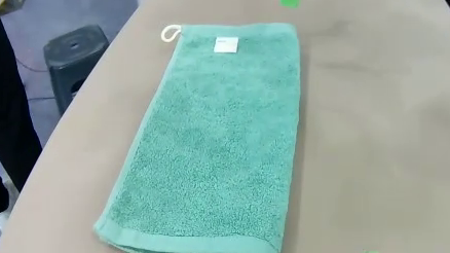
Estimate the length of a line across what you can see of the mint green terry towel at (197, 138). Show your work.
Real size ≈ 17.5 cm
Endpoints: (139, 129), (293, 153)
Size in pixels = √((293 − 139)² + (153 − 129)²) = 156 px
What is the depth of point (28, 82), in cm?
180.2
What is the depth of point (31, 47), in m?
2.02
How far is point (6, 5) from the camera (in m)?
2.41
